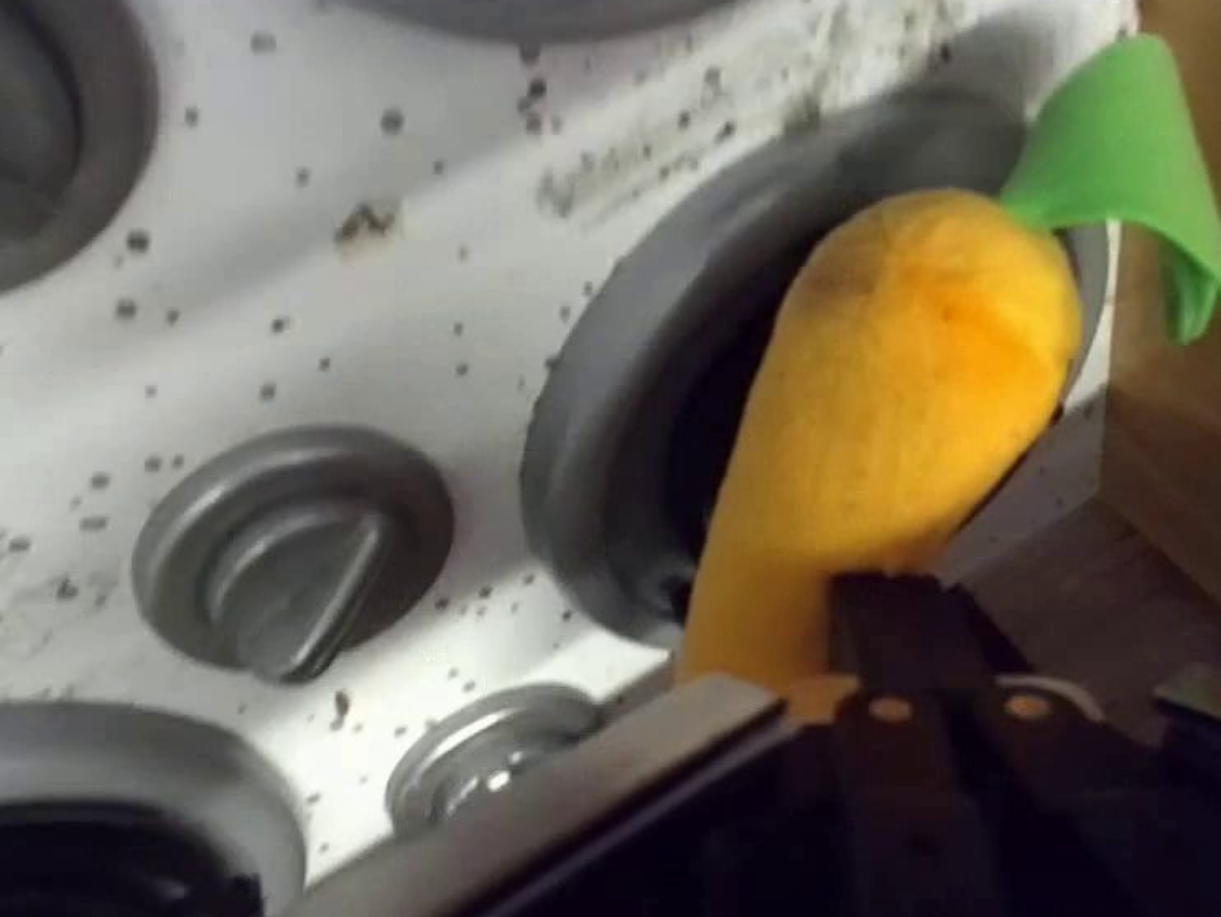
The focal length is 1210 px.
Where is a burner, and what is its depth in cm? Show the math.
Location: (662, 386)
Edges: (556, 577), (898, 97)
Size in the image = √((898 - 556)² + (577 - 97)²) = 589 px
Physical size ≈ 10.8 cm
Distance = focal length × physical size / size in the image = 1210 × 10.8 / 589 = 22.2 cm
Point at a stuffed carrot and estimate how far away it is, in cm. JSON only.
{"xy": [884, 402], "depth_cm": 16.0}
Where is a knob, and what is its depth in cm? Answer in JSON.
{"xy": [300, 560], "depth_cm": 19.4}
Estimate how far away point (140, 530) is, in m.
0.188
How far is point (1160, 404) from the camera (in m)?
0.294
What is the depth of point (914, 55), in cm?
20.0
